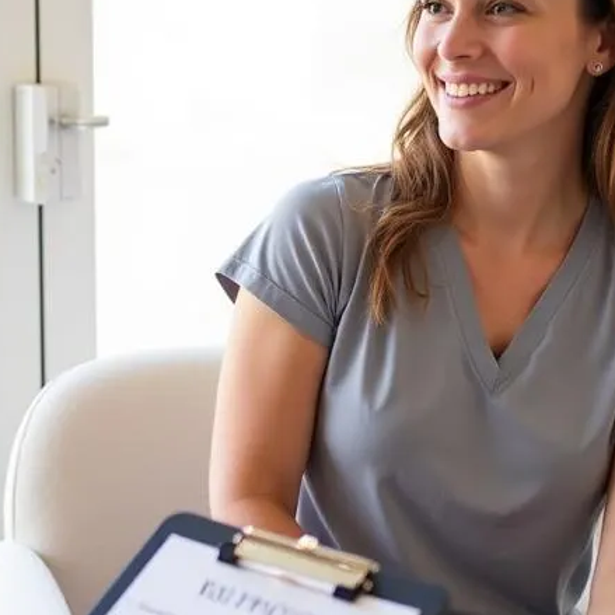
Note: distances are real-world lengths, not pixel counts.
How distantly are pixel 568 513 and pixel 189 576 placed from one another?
0.73 m

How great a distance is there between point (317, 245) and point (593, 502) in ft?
1.34

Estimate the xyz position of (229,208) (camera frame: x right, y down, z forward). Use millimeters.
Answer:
(-140, -177, 2709)

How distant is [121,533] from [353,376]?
38 centimetres

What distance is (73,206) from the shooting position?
2.45 meters

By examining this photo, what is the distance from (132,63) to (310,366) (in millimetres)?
1051

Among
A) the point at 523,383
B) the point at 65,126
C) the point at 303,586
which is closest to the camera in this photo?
the point at 303,586

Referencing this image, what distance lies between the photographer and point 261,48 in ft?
8.91

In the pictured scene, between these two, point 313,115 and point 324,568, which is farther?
point 313,115

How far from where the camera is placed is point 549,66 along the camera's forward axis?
1.70 metres

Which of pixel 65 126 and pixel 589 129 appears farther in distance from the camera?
pixel 65 126

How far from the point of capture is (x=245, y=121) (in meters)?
2.71

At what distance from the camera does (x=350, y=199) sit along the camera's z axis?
173 cm

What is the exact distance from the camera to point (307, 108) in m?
2.79

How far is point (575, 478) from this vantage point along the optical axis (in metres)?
1.65

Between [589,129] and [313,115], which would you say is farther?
[313,115]

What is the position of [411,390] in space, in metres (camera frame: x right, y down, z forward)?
(0.11, 0.09, 1.63)

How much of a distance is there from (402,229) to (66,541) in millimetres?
538

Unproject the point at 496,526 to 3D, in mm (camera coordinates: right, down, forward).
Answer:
(198, 230, 1632)

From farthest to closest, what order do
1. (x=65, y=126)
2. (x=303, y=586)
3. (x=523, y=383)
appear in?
(x=65, y=126) > (x=523, y=383) > (x=303, y=586)

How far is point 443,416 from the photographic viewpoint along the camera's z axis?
5.33ft

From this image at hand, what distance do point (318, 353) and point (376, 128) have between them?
1295 millimetres

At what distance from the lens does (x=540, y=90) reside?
1701 millimetres
